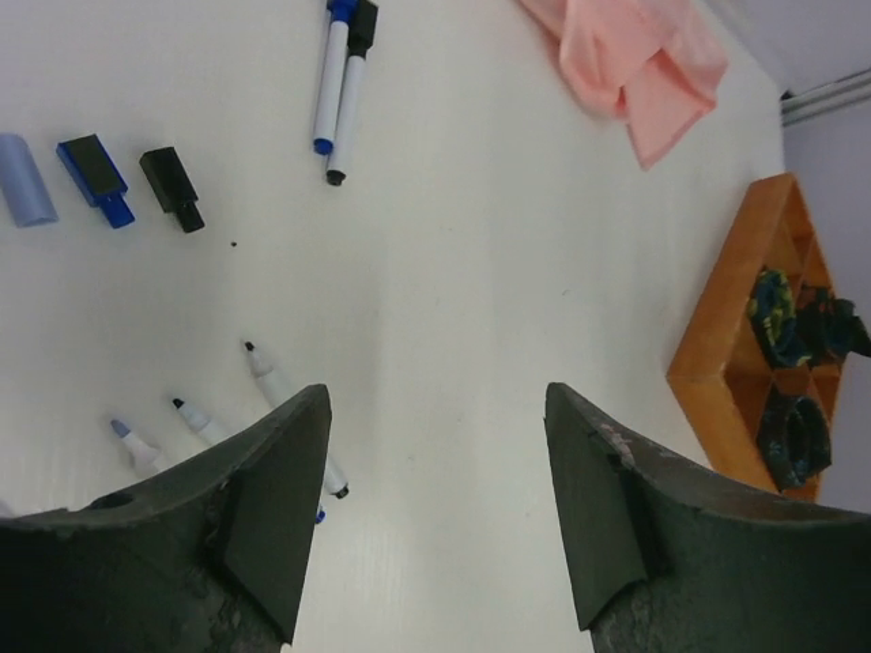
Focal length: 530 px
**Looking at this photo's reflection in a mirror, which side of the picture is the black cap at column 161, row 163 on, right or left?**
right

**If x runs from the photo's left edge rightward, is the black cap at column 161, row 163's x minus the blue cap at column 29, row 200's x positive?**
yes

